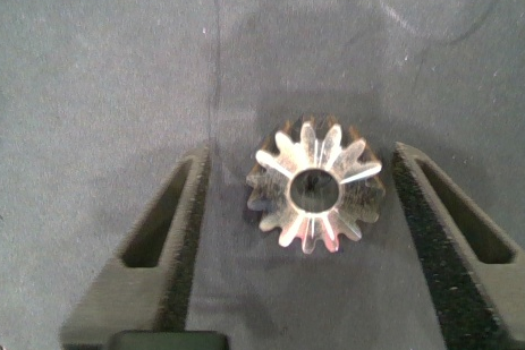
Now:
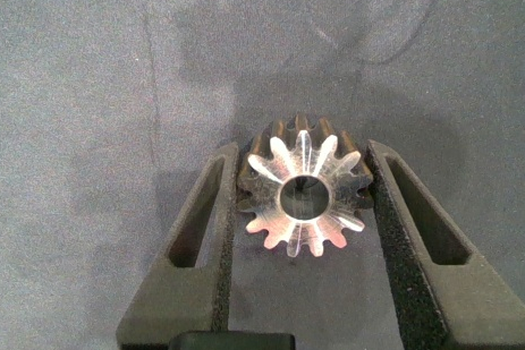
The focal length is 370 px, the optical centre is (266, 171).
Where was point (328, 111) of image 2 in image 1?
[389, 92]
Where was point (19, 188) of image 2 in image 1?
[74, 158]
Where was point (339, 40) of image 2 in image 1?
[407, 18]
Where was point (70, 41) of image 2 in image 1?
[141, 12]
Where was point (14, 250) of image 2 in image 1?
[61, 222]
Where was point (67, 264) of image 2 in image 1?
[111, 239]
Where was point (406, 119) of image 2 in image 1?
[470, 102]
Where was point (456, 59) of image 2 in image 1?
out of view
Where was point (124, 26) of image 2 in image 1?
out of view
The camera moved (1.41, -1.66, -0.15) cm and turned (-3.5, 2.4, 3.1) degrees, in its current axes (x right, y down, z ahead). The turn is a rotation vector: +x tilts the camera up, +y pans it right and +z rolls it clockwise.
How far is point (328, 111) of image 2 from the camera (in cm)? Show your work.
Same point in image 1: (389, 92)
Lens distortion: small
Without the rotation = (389, 92) rotated by (3.5, -2.4, -3.1) degrees = (369, 63)
Shift in y = 63 - 111 = -48 px
Pixels from centre = 63 - 171 = -108 px
Depth = (focal length × move down - pixels from centre × move ahead) / shift = (370 × (-1.66) - (-108) × (-0.15)) / (-48) = (-614.2 - 16.2) / (-48) = -630.4 / (-48) = 13.1 cm
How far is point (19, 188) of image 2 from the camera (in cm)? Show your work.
Same point in image 1: (74, 158)
Lens distortion: small
Without the rotation = (74, 158) rotated by (3.5, -2.4, -3.1) degrees = (52, 146)
Shift in y = 146 - 188 = -42 px
Pixels from centre = 146 - 171 = -25 px
Depth = (focal length × move down - pixels from centre × move ahead) / shift = (370 × (-1.66) - (-25) × (-0.15)) / (-42) = (-614.2 - 3.75) / (-42) = -617.95 / (-42) = 14.7 cm
